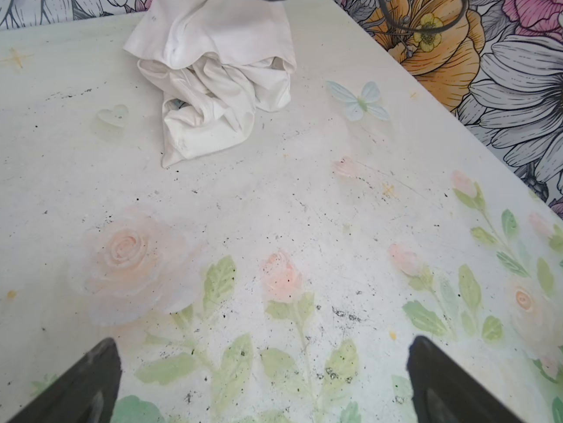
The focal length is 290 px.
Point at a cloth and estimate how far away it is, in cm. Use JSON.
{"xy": [211, 44], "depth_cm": 31.8}
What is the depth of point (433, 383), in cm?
8.2
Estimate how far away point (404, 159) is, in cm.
43.9
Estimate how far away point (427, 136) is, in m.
0.481
